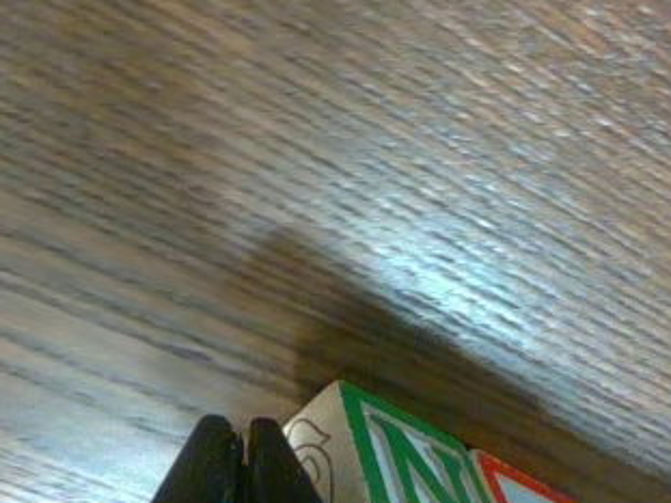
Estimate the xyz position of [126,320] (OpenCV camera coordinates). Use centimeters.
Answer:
(-3.0, 1.0, 9.8)

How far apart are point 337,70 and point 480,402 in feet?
0.207

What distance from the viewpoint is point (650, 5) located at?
87 millimetres

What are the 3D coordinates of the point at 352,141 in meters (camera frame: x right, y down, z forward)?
(0.002, -0.014, 0.089)

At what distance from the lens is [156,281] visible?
0.095 m

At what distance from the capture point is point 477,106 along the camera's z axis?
90mm

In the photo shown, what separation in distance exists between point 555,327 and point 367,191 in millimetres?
40

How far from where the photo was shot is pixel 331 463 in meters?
0.102

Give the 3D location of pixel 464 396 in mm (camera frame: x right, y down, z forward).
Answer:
(20, 23, 119)

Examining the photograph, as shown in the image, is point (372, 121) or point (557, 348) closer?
point (372, 121)

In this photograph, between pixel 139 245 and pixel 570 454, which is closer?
pixel 139 245

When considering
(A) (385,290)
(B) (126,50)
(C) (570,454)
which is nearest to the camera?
(B) (126,50)

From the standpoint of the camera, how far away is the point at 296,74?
83mm

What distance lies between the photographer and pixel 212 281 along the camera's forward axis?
9.7 cm

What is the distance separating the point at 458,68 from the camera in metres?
0.087

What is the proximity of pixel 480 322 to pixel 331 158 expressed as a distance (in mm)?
38

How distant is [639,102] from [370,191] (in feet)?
0.119

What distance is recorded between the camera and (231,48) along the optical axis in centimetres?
7.9

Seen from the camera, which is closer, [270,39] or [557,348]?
[270,39]

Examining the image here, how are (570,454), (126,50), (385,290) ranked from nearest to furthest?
(126,50) < (385,290) < (570,454)

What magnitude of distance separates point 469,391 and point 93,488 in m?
0.064

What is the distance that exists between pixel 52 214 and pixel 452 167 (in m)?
0.052

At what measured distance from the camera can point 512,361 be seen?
11.7 cm
